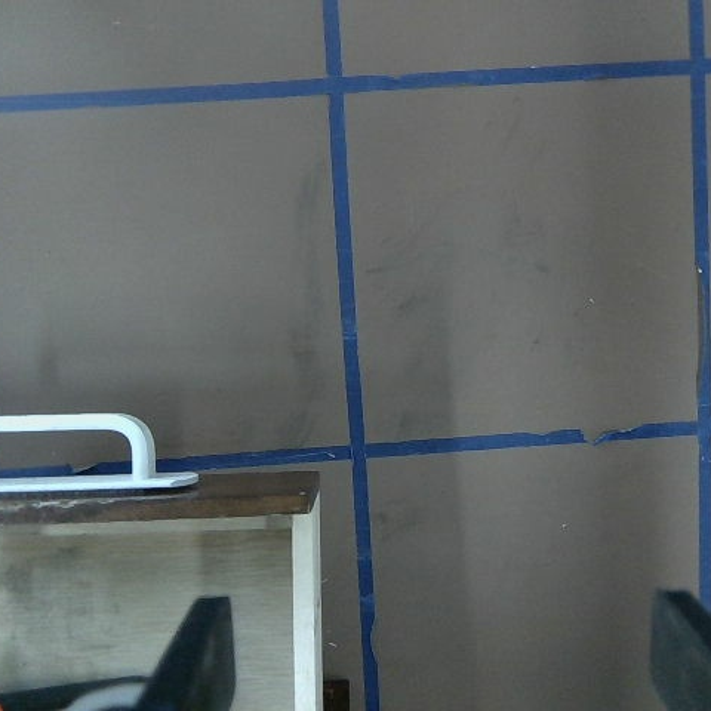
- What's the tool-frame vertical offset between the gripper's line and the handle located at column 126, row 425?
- Relative to where the jaws point in the wrist view, the handle located at column 126, row 425 is 1.2cm up.
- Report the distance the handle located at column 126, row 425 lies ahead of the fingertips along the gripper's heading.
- The forward offset of the handle located at column 126, row 425 from the gripper's fingertips along the gripper's axis is 15.6cm.
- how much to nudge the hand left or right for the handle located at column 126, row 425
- The off-center distance of the handle located at column 126, row 425 from the gripper centerline is 13.1cm left.
